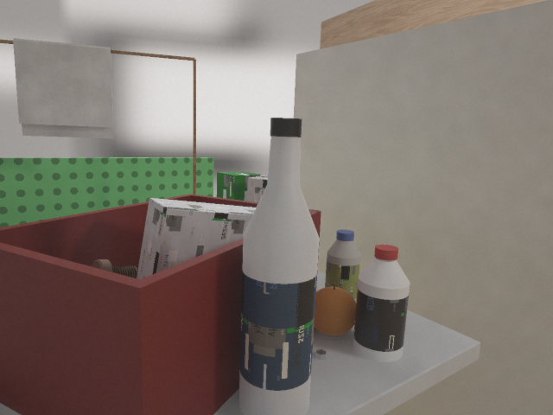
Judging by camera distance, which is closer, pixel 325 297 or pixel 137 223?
pixel 325 297

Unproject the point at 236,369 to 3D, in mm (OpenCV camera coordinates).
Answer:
(-45, 180, 442)

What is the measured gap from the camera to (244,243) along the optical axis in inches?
15.35

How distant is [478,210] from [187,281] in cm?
77.8

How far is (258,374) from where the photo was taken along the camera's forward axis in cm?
39.0

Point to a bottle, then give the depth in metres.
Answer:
[343, 263], 0.660 metres

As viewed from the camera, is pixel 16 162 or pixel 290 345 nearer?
pixel 290 345

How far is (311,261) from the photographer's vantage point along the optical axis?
38.0cm

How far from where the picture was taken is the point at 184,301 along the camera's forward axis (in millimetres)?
345

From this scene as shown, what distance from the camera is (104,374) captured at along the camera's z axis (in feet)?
1.078

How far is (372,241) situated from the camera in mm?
1164

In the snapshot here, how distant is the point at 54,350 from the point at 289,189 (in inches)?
10.09

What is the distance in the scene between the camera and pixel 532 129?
0.805 m

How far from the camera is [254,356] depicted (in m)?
0.390

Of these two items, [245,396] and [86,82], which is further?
[86,82]

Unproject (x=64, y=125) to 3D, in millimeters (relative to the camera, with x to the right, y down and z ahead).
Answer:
(-423, -163, 793)

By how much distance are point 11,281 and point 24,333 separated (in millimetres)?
50

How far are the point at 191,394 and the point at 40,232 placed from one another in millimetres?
273
